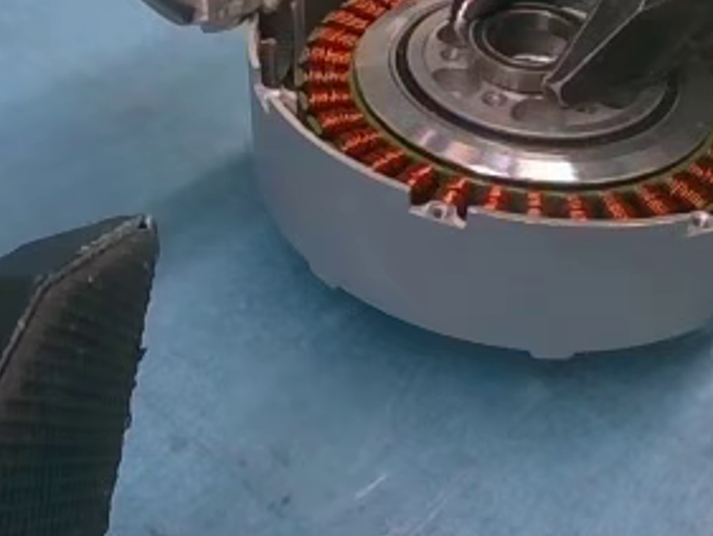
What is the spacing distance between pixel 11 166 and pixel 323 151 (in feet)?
0.248

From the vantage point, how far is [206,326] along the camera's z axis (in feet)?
0.530

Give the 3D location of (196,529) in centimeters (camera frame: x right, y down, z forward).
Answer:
(-2.1, 3.4, 13.6)

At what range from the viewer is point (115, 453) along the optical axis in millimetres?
97

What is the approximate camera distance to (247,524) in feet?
0.447

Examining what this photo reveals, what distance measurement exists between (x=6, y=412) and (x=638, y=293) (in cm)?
9.4

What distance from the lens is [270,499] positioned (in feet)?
0.455

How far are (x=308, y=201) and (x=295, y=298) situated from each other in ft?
0.064

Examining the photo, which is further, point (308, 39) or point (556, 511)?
point (308, 39)

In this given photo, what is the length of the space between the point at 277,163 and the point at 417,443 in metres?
0.047

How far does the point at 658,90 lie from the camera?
15.8 cm

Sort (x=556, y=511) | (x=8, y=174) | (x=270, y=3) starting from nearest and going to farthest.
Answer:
(x=556, y=511) → (x=270, y=3) → (x=8, y=174)

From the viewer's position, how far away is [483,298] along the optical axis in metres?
0.143

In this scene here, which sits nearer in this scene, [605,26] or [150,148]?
[605,26]

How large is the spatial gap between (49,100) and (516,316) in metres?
0.114

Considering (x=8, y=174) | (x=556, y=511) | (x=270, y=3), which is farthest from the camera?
(x=8, y=174)

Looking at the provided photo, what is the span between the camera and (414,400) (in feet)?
0.490

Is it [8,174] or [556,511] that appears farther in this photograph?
[8,174]

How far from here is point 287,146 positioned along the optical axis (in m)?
0.151

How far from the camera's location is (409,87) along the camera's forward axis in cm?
16.0

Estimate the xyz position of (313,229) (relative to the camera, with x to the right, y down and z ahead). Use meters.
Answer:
(-0.007, -0.006, 0.154)

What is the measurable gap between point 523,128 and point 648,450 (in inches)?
1.98

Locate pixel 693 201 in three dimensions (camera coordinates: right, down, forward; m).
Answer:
(0.049, -0.010, 0.144)
